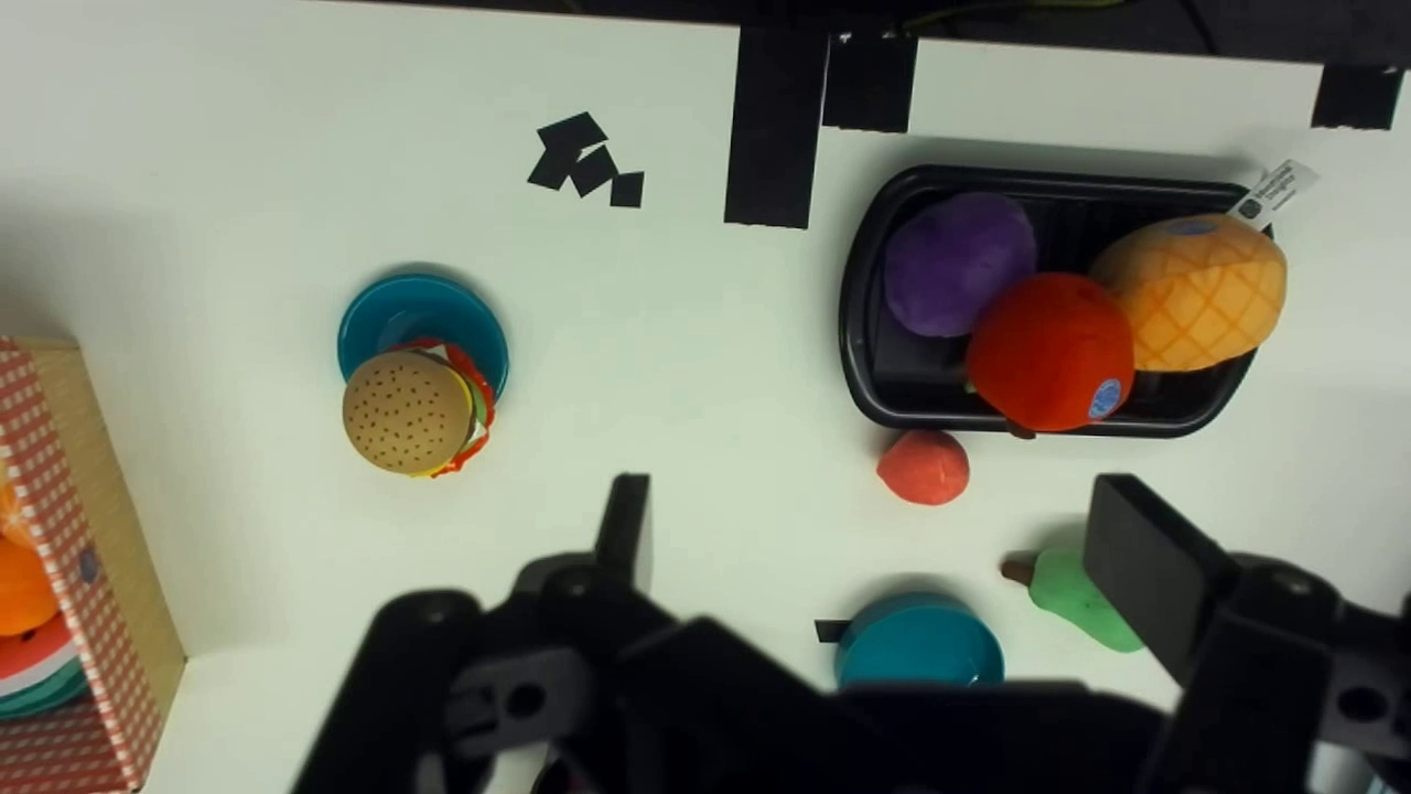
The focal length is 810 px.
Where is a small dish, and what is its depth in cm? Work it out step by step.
Pixel: (424, 307)
Endpoints: (340, 322), (505, 338)
Span in pixels = sqrt((505 - 340)^2 + (338 - 322)^2) = 166 px
Physical span: about 9.8 cm
Depth = focal length * physical span / span in pixels = 810 * 9.8 / 166 = 47.8 cm
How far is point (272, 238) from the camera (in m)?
0.47
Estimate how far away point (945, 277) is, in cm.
43.6
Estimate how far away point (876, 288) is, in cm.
46.9
